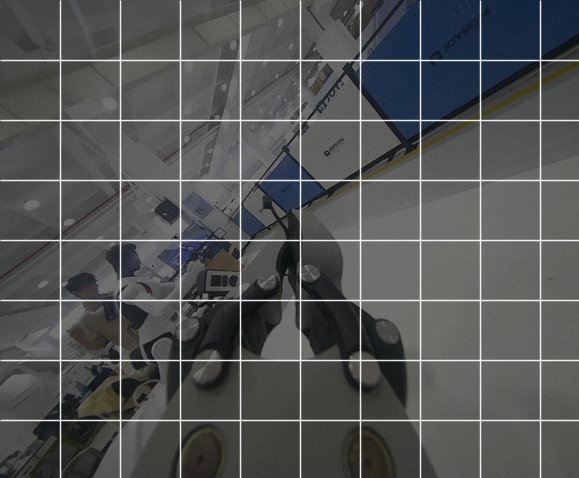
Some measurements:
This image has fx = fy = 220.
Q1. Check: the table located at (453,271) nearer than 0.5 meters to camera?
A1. yes

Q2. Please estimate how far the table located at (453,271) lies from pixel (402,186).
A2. 1.82 meters

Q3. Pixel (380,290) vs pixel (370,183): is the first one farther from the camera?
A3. no

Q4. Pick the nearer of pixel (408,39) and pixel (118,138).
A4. pixel (408,39)

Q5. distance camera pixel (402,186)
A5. 1.92 meters

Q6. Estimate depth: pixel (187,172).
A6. 7.12 meters

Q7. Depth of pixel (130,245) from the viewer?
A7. 1.58 meters

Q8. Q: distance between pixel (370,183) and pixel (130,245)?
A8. 2.51 meters

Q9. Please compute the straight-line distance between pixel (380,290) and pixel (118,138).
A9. 6.76 meters

